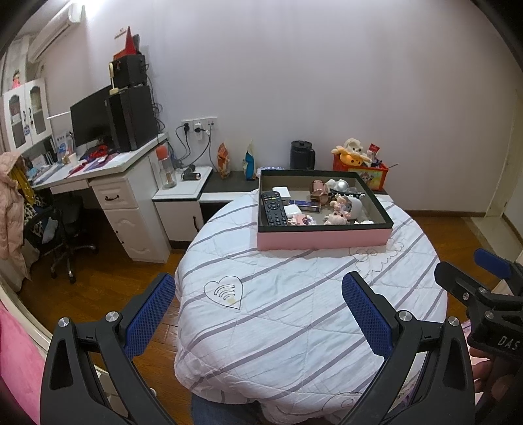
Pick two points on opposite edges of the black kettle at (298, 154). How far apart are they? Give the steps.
True span ≈ 15.4 cm
Opposite edges: (289, 154), (315, 155)
Span in pixels = √((315 - 289)² + (155 - 154)²) = 26 px
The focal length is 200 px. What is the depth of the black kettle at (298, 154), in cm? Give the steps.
Depth = focal length × true span / span in pixels = 200 × 15.4 / 26 = 118.5 cm
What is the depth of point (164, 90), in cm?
103.6
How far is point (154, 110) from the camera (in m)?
1.118
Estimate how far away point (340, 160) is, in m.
1.091
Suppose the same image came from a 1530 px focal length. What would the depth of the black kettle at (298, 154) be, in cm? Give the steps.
Depth = focal length × true span / span in pixels = 1530 × 15.4 / 26 = 906.2 cm
